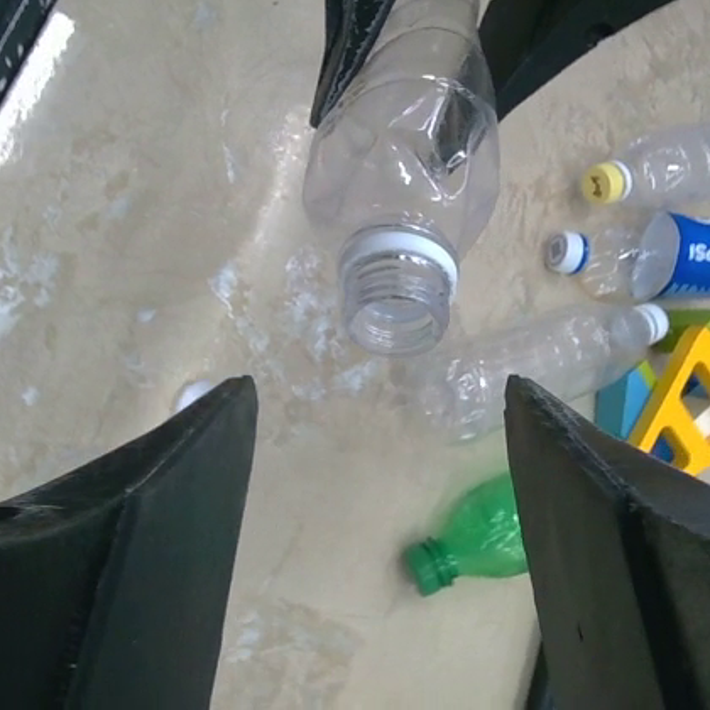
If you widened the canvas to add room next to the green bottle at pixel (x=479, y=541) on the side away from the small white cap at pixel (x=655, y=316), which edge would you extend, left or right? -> left
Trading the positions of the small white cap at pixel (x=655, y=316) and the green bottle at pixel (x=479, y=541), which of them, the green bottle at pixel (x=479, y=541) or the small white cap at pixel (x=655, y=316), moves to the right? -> the green bottle
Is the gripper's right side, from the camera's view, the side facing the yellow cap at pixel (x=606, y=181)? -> yes
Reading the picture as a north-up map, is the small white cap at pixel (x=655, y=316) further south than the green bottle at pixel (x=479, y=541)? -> no
